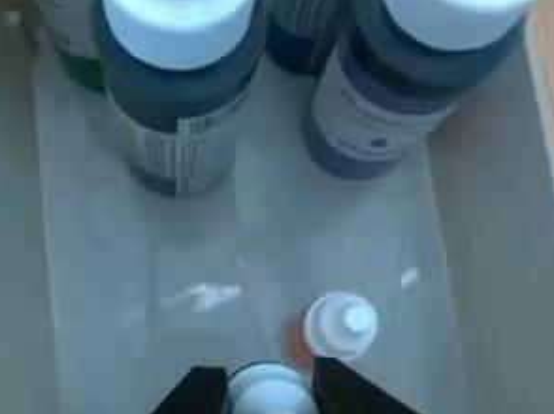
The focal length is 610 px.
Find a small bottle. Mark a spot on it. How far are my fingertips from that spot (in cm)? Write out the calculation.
Where the fingertips would meet: pixel (266, 380), depth ≈ 10.9 cm
Small bottle: pixel (178, 19), depth ≈ 9.8 cm
Ahead = object depth − fingertip depth = 9.8 − 10.9 = -1.1 cm
Right of the fingertips ≈ -1.5 cm
Down from the fingertips ≈ -6.0 cm
Total distance = √(ahead² + right² + down²) = √((-1.1)² + (-1.5)² + (-6.0)²) = 6.3 cm
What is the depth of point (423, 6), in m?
0.103
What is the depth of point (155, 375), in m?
0.186
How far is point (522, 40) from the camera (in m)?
0.143
